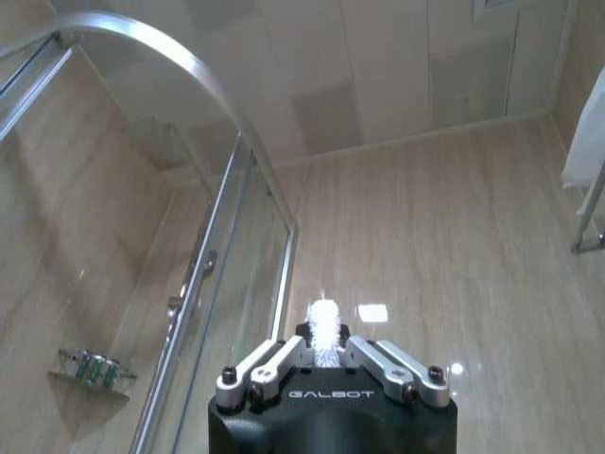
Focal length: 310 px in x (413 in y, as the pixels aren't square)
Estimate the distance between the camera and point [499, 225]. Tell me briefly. Looks like 1.13 m.
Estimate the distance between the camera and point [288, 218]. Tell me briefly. 1.38 m from the camera.
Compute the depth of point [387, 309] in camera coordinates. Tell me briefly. 1.12 m or so.
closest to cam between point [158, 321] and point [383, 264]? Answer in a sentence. Point [383, 264] sits closer.
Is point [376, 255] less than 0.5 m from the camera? No
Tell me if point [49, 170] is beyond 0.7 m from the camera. Yes
